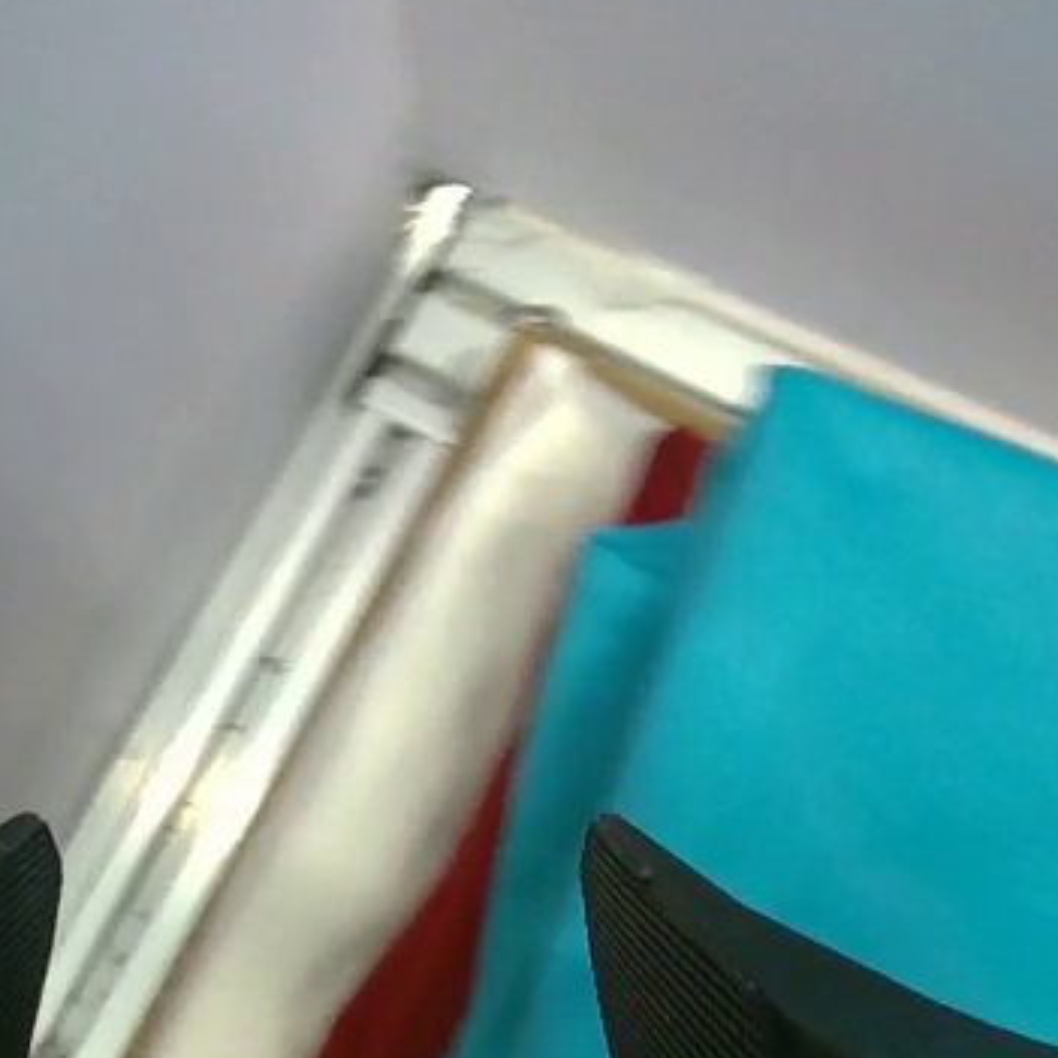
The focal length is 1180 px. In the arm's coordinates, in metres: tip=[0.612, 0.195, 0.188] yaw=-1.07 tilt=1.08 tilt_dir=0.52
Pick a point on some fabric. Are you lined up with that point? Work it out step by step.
Fabric: pixel (360, 830)
Where the gripper would land if lowered vertically: (357, 885)
Gap right in the image: about 0.001 m
Gap up in the image: about 0.012 m
Image right, in the arm's axes = (cos(yaw), sin(yaw)) = (cos(-1.07), sin(-1.07)) = (0.480, -0.877)
Image up, in the arm's axes = (-sin(yaw), cos(yaw)) = (0.877, 0.480)
Move = gap right * image right + gap up * image up = 0.001 * (0.480, -0.877) + 0.012 * (0.877, 0.480) = (0.011, 0.005) m
New position = tip + move = (0.612, 0.195) + (0.011, 0.005) = (0.623, 0.200) m
Length of the move = sqrt(0.011^2 + 0.005^2) = 0.012 m
Lined up (within 0.02 m)? 0.012 < 0.02, so yes
